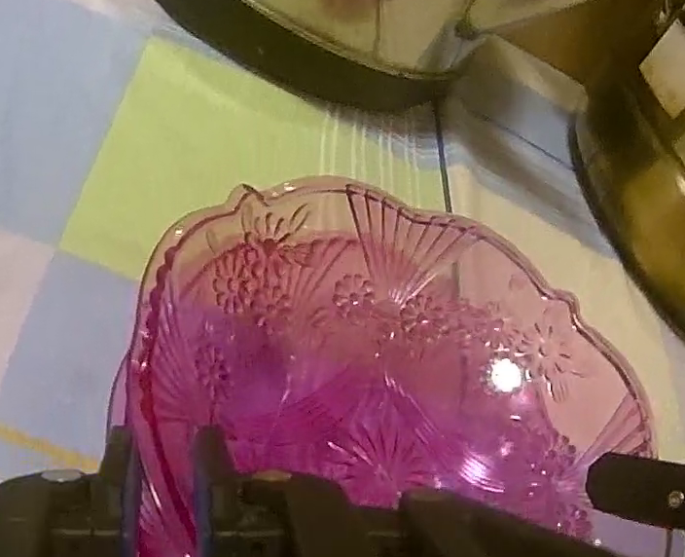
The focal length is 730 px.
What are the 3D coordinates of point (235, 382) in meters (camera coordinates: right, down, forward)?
(-0.031, 0.031, 0.211)

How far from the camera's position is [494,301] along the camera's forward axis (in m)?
0.258

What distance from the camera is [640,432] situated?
233 mm

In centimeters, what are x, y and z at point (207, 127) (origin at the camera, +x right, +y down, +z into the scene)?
(-6.0, -6.9, 32.1)

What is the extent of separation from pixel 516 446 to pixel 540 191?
0.237 meters

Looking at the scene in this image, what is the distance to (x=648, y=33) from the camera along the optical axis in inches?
16.42

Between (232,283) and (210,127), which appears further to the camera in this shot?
(210,127)

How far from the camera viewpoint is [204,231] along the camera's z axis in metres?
0.200

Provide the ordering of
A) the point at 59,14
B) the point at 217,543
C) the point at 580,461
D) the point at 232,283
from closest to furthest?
1. the point at 217,543
2. the point at 232,283
3. the point at 580,461
4. the point at 59,14

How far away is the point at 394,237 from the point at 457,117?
0.216m

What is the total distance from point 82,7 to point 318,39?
0.120 m

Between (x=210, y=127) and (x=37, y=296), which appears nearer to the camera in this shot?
(x=37, y=296)

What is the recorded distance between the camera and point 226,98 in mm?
341

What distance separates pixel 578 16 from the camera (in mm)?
545

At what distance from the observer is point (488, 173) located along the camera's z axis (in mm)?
423

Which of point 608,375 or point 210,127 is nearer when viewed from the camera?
point 608,375

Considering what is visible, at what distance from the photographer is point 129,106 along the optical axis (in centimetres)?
30.2

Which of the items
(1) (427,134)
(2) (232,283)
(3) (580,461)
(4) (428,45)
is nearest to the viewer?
(2) (232,283)

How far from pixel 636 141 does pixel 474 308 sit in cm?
23.4

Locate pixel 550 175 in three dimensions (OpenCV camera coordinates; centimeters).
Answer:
(13.9, -6.6, 46.4)

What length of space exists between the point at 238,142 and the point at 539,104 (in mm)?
283

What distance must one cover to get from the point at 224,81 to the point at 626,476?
0.842 feet

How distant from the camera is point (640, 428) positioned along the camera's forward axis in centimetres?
23.4
